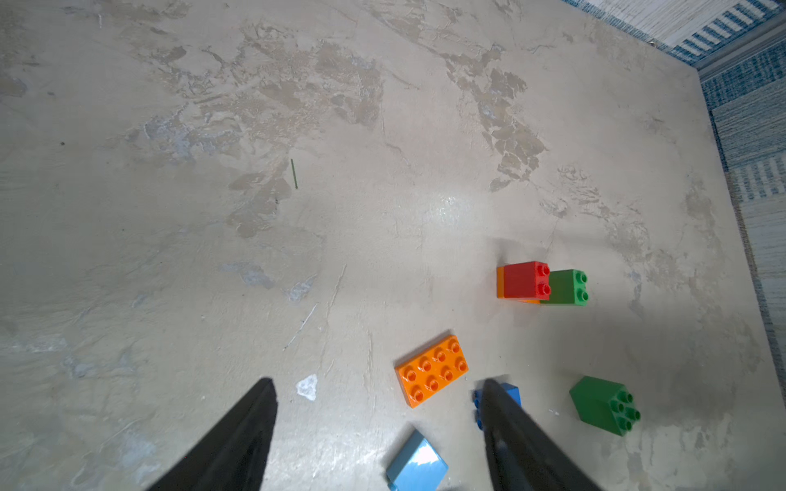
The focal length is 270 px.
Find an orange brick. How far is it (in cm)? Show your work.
Position in the image: (427, 374)
Edge pixels: (402, 389), (462, 353)
Apparent size = sqrt((462 - 402)^2 + (389 - 353)^2) = 70 px
True size: about 6.3 cm
Distance = focal length * true size / apparent size = 270 * 6.3 / 70 = 24.3 cm
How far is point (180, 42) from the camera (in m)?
0.239
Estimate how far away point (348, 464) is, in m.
0.210
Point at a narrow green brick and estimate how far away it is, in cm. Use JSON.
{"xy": [569, 280], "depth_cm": 26.0}
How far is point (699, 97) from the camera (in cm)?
54.1
